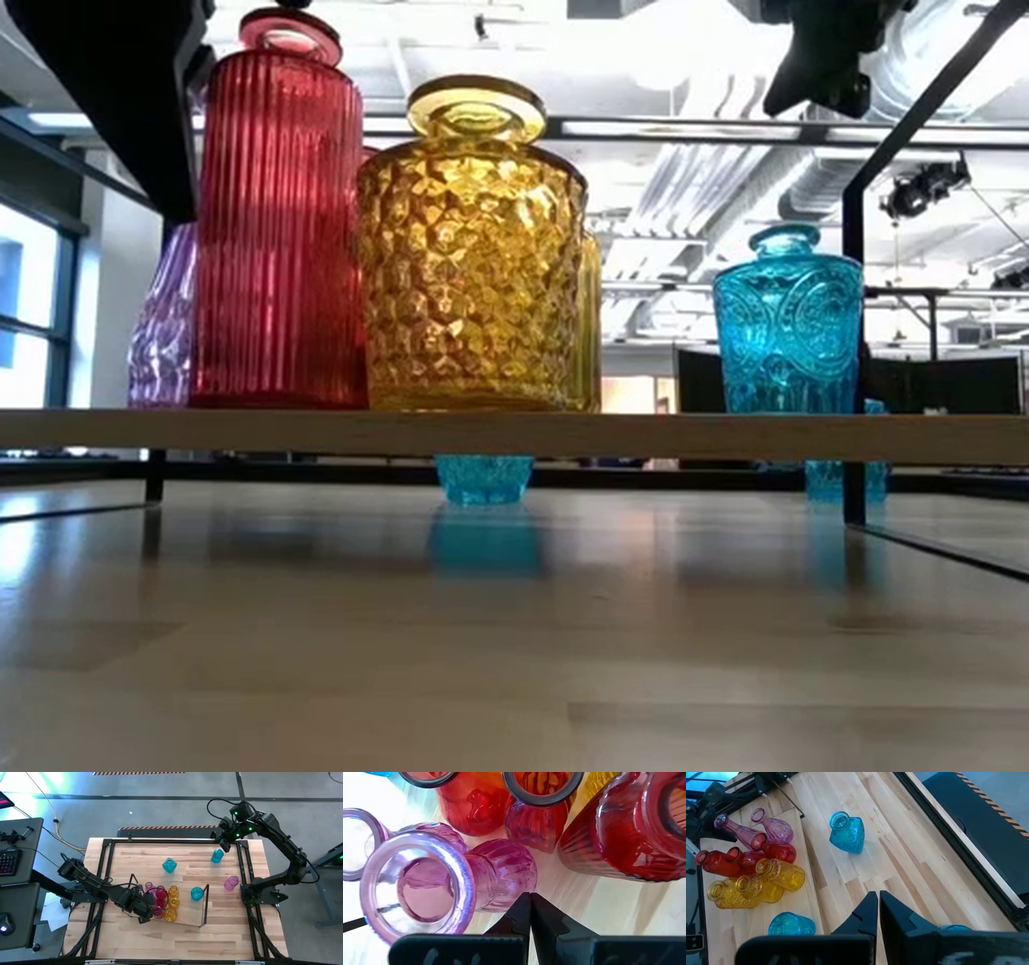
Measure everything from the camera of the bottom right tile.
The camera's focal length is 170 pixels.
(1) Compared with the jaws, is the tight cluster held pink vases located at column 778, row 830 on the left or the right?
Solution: That's left.
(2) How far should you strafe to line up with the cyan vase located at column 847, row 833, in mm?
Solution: Approximately 40 mm to the left.
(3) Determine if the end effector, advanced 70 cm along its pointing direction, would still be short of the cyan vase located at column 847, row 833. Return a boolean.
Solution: false
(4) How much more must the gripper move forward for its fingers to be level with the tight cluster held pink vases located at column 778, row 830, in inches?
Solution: That'd be 13.8 in.
